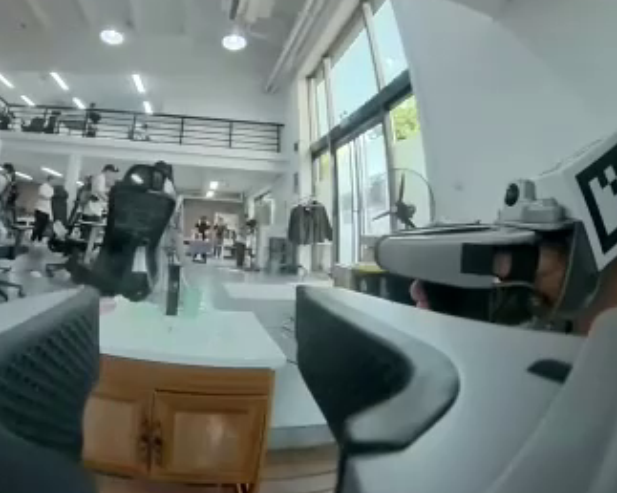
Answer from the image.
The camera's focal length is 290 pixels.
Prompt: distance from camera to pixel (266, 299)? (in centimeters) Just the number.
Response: 389.3

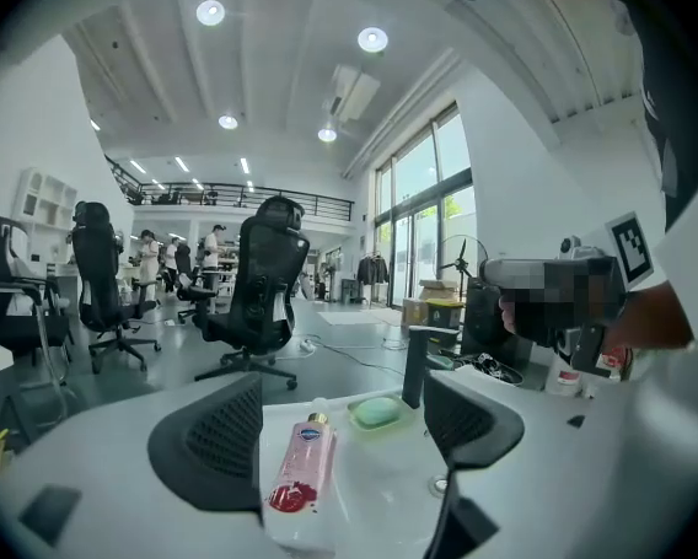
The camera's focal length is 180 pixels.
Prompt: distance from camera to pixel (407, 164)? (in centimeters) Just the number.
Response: 466.5

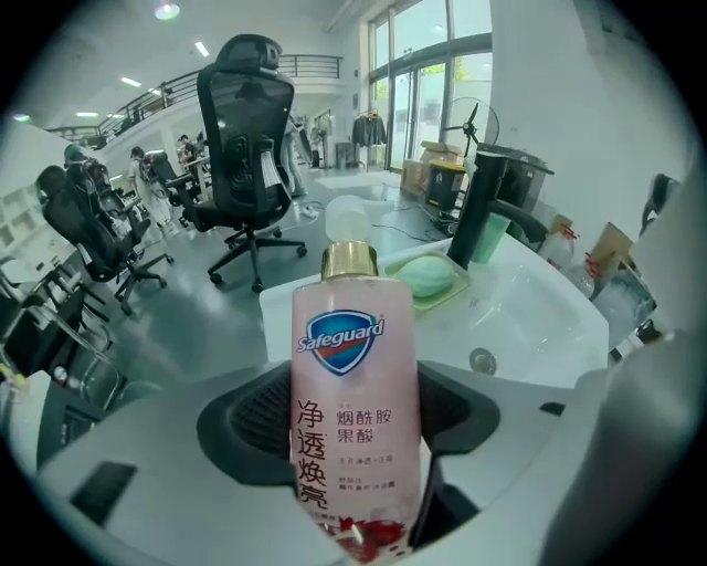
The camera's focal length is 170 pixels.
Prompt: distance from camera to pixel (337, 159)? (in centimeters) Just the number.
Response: 476.6

